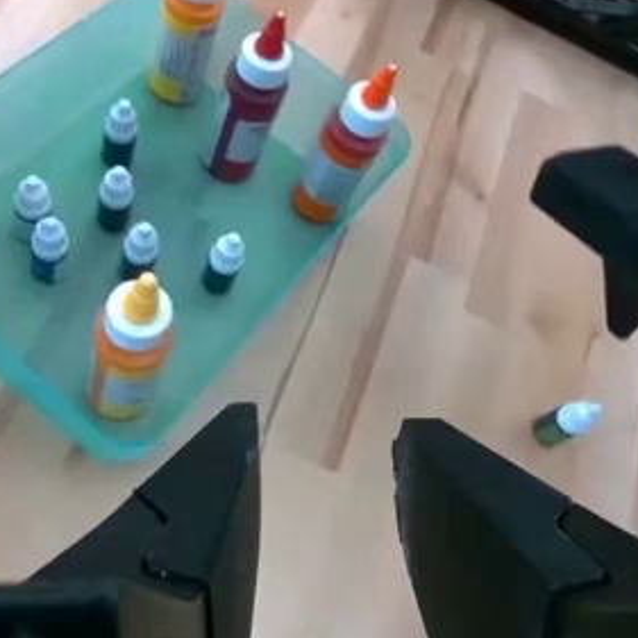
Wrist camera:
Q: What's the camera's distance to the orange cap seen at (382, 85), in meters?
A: 0.377 meters
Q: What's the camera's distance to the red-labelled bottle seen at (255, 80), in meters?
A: 0.388 meters
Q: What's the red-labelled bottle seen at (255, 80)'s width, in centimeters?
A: 3.1 centimeters
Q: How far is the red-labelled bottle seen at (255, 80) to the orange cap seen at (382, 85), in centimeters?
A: 6.7 centimeters
